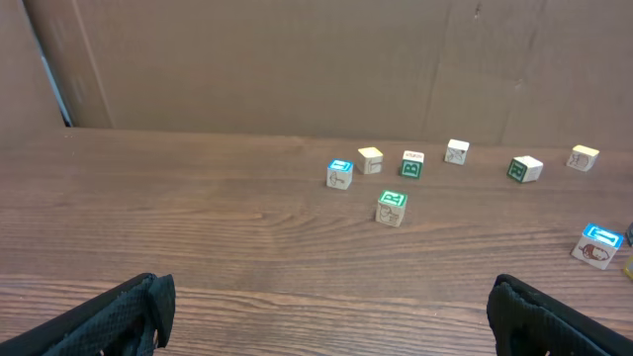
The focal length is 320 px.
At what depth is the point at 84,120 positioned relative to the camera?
70.3 cm

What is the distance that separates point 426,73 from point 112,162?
549mm

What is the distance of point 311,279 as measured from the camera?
1.035 feet

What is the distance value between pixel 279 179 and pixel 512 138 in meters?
0.453

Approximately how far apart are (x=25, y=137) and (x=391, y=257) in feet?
2.283

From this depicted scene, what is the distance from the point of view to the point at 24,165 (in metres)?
0.506

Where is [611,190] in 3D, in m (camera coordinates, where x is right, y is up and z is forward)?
(0.439, -0.017, 0.475)

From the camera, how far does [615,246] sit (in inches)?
12.66

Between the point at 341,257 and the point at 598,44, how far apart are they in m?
0.555

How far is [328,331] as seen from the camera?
26.7 centimetres

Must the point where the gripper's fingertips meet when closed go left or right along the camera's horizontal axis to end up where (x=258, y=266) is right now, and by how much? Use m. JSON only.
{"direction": "left", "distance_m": 0.059}

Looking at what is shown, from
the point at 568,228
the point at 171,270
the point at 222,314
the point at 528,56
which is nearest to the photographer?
the point at 222,314

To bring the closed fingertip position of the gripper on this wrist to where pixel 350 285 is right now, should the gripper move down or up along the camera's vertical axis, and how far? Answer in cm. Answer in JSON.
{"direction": "down", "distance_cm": 6.9}

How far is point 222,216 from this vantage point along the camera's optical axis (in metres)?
0.400

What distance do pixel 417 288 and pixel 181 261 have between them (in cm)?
23.9

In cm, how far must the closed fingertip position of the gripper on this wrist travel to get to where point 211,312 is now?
22.2

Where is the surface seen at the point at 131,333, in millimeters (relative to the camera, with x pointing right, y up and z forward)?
(-49, -40, 83)

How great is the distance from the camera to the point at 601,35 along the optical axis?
1.677ft

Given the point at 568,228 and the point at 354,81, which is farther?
the point at 354,81

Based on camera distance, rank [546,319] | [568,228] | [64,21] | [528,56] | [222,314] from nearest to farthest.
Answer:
1. [546,319]
2. [222,314]
3. [568,228]
4. [528,56]
5. [64,21]

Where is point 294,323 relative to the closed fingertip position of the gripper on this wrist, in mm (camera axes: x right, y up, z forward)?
(-19, -89, 178)

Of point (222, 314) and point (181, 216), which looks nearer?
point (222, 314)

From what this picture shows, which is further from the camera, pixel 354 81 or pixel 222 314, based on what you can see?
pixel 354 81

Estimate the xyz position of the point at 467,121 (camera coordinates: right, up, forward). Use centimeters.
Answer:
(27.9, 10.8, 59.6)

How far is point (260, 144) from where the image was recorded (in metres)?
0.587

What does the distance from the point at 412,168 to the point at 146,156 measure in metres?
0.435

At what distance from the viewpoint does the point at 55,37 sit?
24.40 inches
